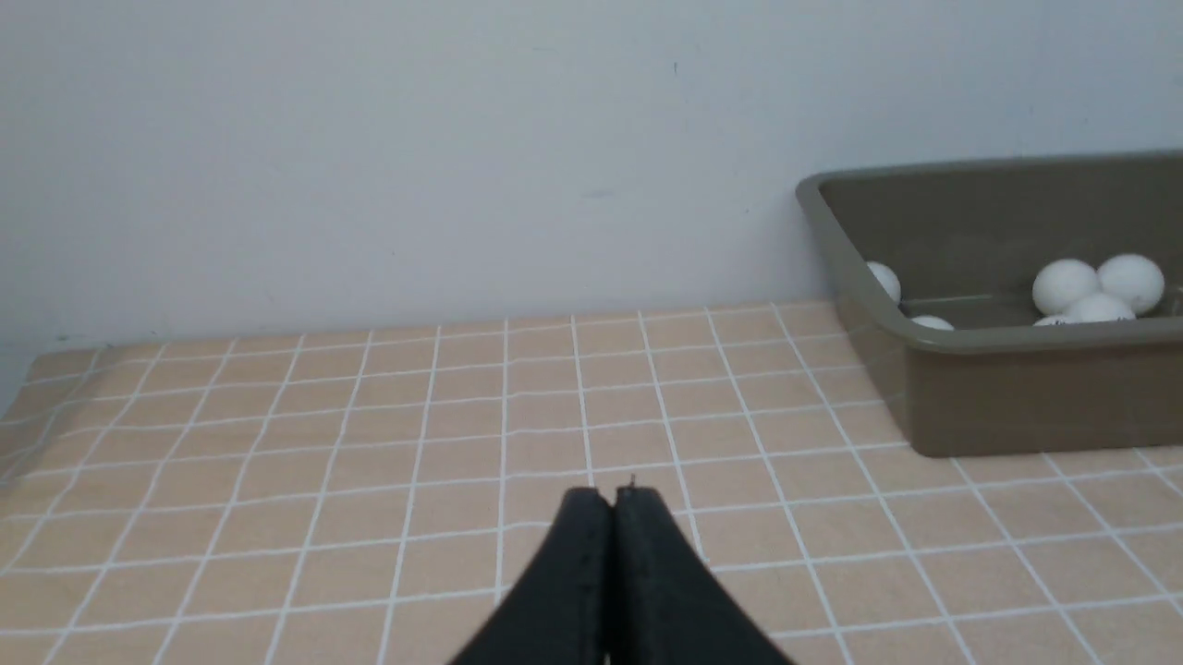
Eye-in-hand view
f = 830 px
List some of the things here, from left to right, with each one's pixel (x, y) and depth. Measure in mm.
- white ball: [888, 280]; 550 mm
- dark gray bin: [932, 269]; 579 mm
- white ball: [1062, 283]; 537 mm
- white ball: [1096, 307]; 499 mm
- white ball: [1136, 280]; 535 mm

